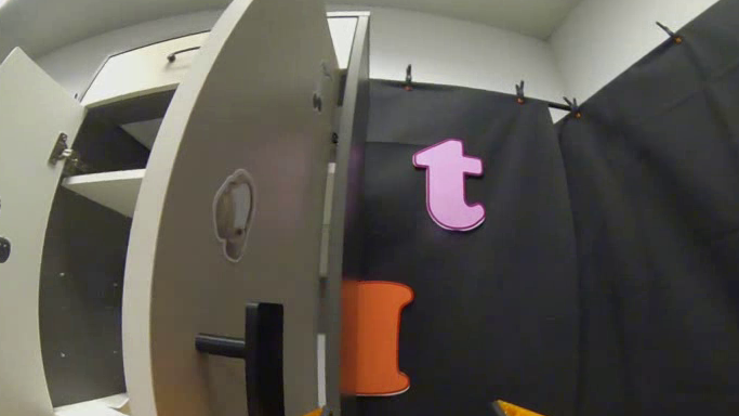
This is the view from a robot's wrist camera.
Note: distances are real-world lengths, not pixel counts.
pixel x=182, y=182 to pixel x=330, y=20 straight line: 52.9 centimeters
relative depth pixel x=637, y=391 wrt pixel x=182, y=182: 38.8 centimeters
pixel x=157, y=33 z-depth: 171.8 centimeters
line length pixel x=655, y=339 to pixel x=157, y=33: 294.4 centimeters
